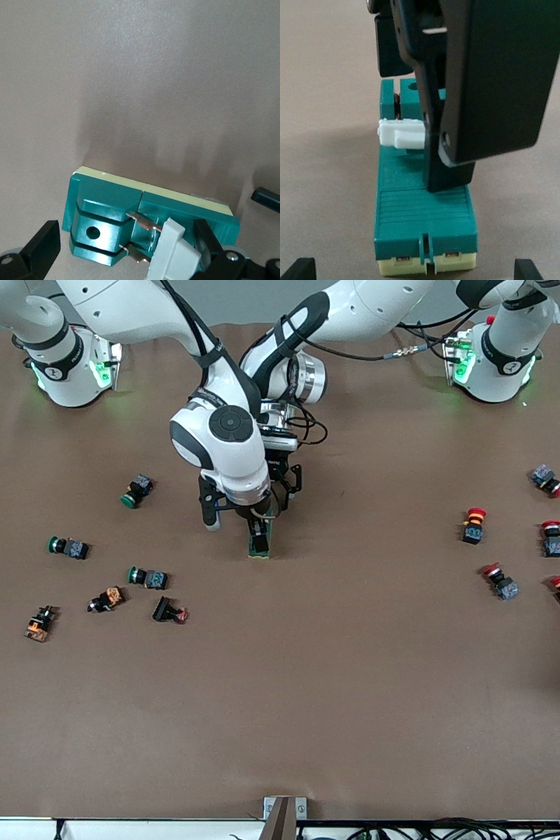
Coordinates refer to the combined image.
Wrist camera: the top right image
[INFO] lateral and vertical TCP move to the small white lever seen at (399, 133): 0.007 m to the left; 0.072 m up
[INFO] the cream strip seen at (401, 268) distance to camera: 0.148 m
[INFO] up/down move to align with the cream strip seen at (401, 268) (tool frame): 0.012 m up
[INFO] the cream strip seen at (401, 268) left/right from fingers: 0.006 m to the left
